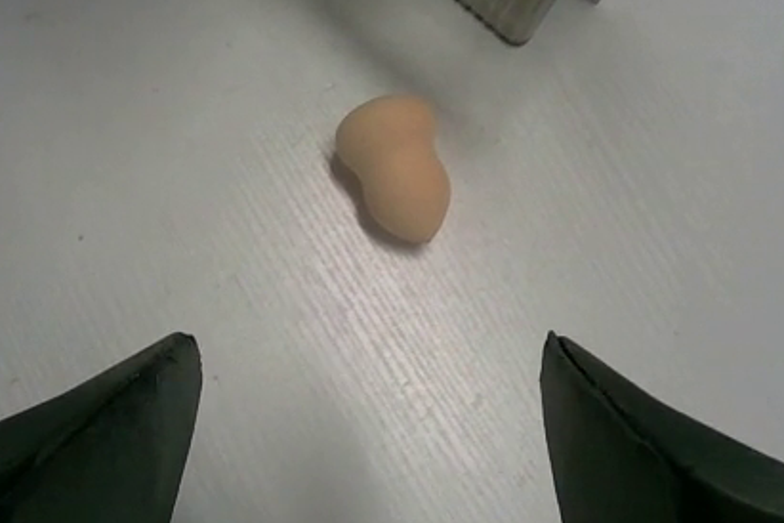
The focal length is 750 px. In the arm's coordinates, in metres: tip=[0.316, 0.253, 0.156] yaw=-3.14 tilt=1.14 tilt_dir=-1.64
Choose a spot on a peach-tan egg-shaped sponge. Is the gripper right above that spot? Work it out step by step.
Peach-tan egg-shaped sponge: pixel (386, 136)
Spot straight below the gripper: (327, 403)
Error right in the picture ≈ 0.016 m
Error up in the picture ≈ 0.094 m
Picture right, in the arm's axes = (cos(yaw), sin(yaw)) = (cos(-3.14), sin(-3.14)) = (-1.000, -0.002)
Picture up, in the arm's axes = (-sin(yaw), cos(yaw)) = (0.002, -1.000)
Move = error right × picture right + error up × picture up = 0.016 × (-1.000, -0.002) + 0.094 × (0.002, -1.000) = (-0.016, -0.094) m
Target = tip + move = (0.316, 0.253) + (-0.016, -0.094) = (0.300, 0.159) m
Length of the move = √((-0.016)² + (-0.094)²) = 0.095 m
Lined up (within 0.02 m)? 0.095 ≥ 0.02, so no
